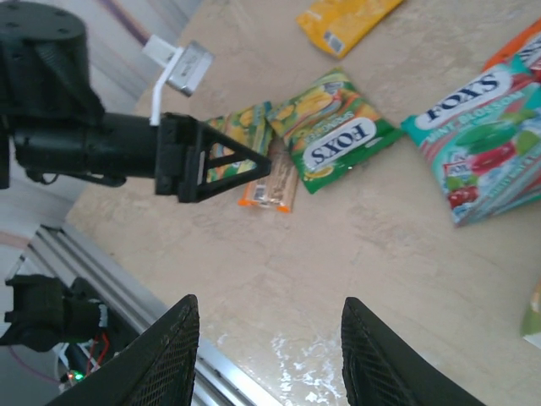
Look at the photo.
- the packets seen at (338,136) distance from viewpoint: 43 centimeters
- d_depth(the spot at (20,364), the spot at (243,297)): 14 centimeters
- the spot at (19,373) depth (from camera): 58 centimeters
- point-to-point distance the packets seen at (338,136)–the spot at (85,315): 44 centimeters
